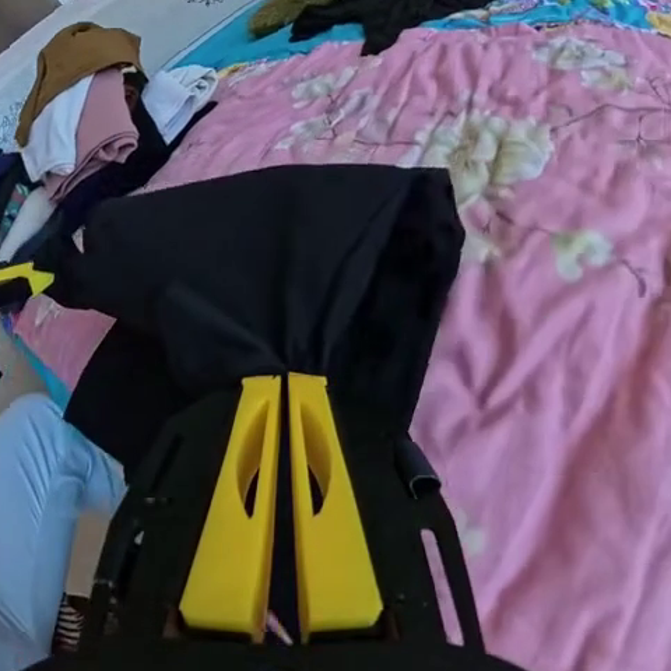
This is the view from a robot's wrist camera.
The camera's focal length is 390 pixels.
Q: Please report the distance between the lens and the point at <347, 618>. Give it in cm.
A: 5 cm.
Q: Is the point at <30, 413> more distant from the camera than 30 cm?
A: Yes.
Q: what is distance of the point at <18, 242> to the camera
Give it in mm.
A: 970 mm.
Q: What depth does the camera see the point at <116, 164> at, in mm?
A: 911 mm.
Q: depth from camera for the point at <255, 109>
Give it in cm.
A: 93 cm.
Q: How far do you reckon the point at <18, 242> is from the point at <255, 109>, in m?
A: 0.84 m.
